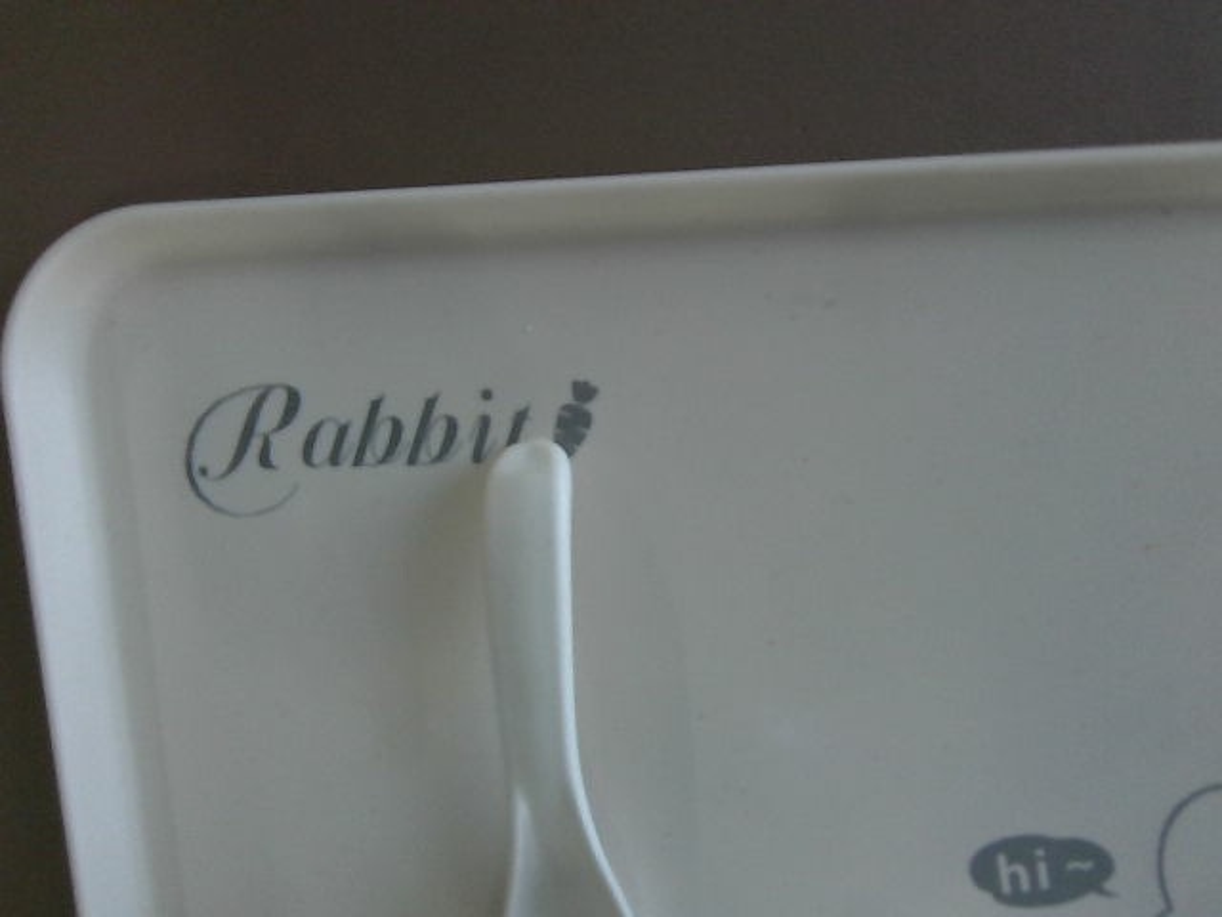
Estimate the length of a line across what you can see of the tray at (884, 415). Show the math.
Physical size ≈ 15.9 cm
Edge pixels: (612, 178), (612, 860)
Apparent size = 860 - 178 = 682 px
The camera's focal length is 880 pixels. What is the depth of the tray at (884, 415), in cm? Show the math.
Depth = focal length · physical size / apparent size = 880 · 15.9 / 682 = 20.5 cm
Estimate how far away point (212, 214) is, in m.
0.200
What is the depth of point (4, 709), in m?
0.227
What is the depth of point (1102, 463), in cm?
19.1
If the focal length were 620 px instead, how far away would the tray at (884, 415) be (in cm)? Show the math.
Depth = focal length · physical size / apparent size = 620 · 15.9 / 682 = 14.5 cm
